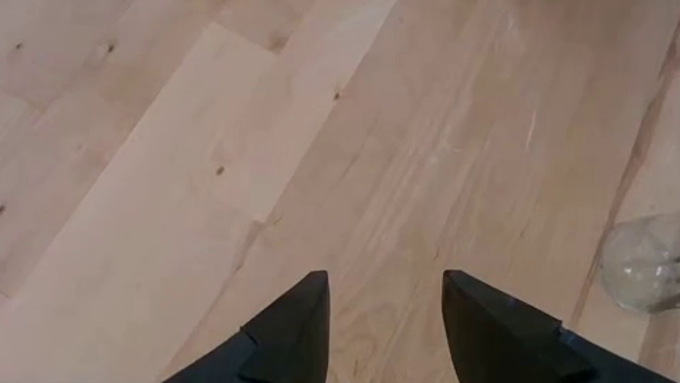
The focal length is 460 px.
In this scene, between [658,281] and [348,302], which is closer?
[348,302]

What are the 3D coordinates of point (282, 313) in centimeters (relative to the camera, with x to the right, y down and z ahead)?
(-1.0, 2.2, 8.1)

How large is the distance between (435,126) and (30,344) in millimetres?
260

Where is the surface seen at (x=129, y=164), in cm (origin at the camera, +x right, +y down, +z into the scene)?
(-12.1, -1.5, 26.2)

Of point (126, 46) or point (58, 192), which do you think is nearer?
point (58, 192)

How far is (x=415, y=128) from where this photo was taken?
29.2 centimetres

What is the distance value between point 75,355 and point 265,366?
22.1 cm

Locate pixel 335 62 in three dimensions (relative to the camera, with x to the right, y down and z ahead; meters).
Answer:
(-0.003, -0.082, 0.297)

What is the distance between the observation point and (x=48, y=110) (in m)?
0.265

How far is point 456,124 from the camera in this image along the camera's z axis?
0.972 ft

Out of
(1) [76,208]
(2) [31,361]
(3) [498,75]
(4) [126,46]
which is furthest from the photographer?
(3) [498,75]

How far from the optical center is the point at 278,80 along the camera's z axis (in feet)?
0.947

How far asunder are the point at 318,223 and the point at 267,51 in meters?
0.116

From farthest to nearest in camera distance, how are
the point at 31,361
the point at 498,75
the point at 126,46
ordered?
the point at 498,75
the point at 126,46
the point at 31,361

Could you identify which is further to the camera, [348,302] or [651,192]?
[651,192]

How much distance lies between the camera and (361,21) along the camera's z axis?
30.8 centimetres

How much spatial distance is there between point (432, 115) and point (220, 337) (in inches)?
7.32

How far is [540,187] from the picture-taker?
0.957 feet

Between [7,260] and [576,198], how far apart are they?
337 mm

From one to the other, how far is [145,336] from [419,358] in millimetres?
151

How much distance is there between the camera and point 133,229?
0.828 feet

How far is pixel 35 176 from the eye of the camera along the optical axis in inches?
9.99

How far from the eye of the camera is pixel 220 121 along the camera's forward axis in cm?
27.7
